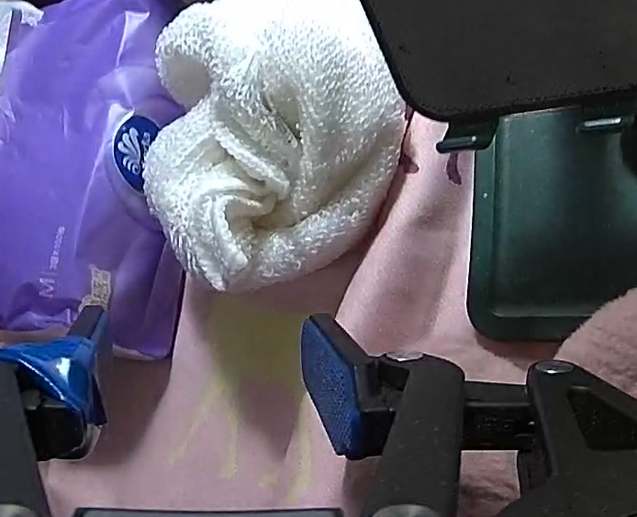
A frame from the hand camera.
Query: What's the z-distance of the spot at (370, 396) from the camera? A rough figure will do.
Result: 0.10 metres
Query: How much distance separates the camera from the spot at (362, 156)? A rough figure will do.
Result: 0.21 metres
Query: distance from camera to the spot at (167, 143)? A rough figure will do.
Result: 0.22 metres
Query: Is the spot at (143, 53) in excess of 0.64 metres from the lens?
Result: no
Query: What is the distance between the camera and the spot at (349, 444)? A rough figure will do.
Result: 0.10 metres
